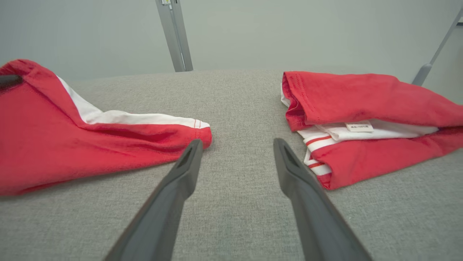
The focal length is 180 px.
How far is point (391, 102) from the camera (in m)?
0.19
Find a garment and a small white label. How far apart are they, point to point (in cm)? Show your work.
Garment: at (331, 99), depth ≈ 20.5 cm
Small white label: at (362, 126), depth ≈ 18.9 cm
Offset in the image plane ≈ 4.0 cm
Depth offset = 20.5 - 18.9 = 1.6 cm
Distance = √(offset in the image plane² + depth offset²) = √(4.0² + 1.6²) = 4.3 cm
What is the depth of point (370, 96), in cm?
19.6
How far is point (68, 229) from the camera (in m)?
0.15
